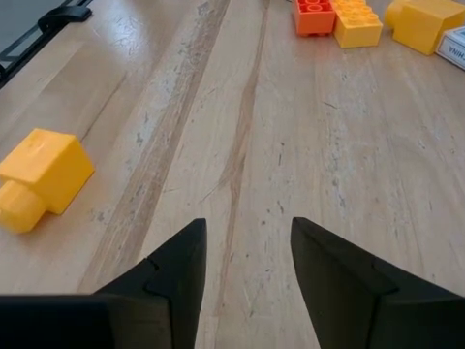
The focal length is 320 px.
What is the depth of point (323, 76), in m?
0.257
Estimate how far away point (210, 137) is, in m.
0.220
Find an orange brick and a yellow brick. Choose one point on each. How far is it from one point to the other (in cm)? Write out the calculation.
Orange brick: at (314, 24), depth ≈ 28.8 cm
Yellow brick: at (358, 24), depth ≈ 26.8 cm
Gap in the image plane ≈ 3.3 cm
Depth gap = 28.8 − 26.8 = 2.0 cm
Total distance = √(gap in the image plane² + depth gap²) = √(3.3² + 2.0²) = 3.9 cm
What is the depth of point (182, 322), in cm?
6.9
